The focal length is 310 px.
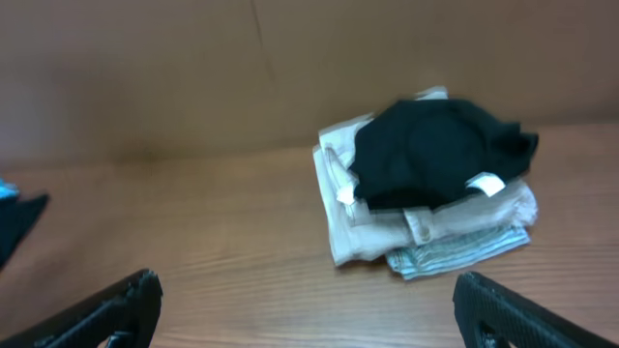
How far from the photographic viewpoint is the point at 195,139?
0.668 meters

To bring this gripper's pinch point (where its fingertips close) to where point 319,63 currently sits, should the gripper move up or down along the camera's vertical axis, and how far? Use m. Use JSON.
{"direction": "up", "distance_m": 0.219}

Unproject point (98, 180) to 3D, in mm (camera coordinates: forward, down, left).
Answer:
(703, 17, 471)

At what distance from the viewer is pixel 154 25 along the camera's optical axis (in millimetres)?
481

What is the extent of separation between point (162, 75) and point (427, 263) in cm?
52.5

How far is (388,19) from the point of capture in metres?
0.473

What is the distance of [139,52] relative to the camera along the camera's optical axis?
51.7 cm

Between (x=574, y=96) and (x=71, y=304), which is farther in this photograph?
(x=574, y=96)

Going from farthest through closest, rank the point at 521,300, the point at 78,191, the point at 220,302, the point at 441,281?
the point at 78,191, the point at 220,302, the point at 441,281, the point at 521,300

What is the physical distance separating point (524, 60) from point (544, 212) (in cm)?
25.2

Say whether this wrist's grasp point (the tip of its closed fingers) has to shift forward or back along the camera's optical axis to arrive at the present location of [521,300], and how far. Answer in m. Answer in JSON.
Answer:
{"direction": "back", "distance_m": 0.023}

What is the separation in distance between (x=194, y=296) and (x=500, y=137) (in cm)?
47.3

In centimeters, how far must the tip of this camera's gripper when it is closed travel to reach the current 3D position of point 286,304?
37.1

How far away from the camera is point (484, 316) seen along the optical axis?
0.262 ft

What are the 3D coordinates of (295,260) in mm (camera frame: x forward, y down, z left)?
(481, 135, 17)

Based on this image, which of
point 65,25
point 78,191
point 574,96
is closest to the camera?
point 65,25

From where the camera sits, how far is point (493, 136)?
0.391 metres

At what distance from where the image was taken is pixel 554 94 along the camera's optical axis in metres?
0.564

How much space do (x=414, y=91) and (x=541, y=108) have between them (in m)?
0.250

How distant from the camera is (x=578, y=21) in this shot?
475 mm

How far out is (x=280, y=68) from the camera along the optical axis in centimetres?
53.4

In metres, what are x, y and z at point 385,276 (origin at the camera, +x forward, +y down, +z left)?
(0.439, 0.147, -0.110)

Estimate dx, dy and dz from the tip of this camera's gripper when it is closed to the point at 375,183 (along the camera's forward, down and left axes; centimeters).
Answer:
(29.9, -2.2, -8.7)

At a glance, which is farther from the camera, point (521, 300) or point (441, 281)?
point (441, 281)

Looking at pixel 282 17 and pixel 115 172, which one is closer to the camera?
pixel 282 17

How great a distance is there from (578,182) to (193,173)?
2.294 ft

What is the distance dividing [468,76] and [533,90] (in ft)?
0.419
